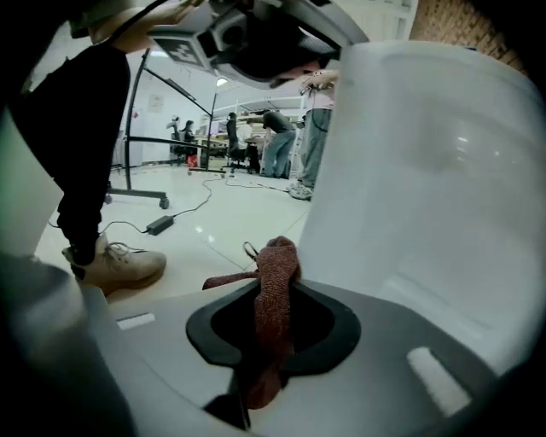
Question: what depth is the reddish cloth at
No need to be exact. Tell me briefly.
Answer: Estimated at 0.10 m.

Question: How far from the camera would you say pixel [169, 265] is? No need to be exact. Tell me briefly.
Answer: Depth: 0.29 m.

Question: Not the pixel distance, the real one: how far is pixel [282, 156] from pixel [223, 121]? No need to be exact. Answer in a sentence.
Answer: It comes to 2.66 m.

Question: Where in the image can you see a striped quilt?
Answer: I can't find the striped quilt in this picture.

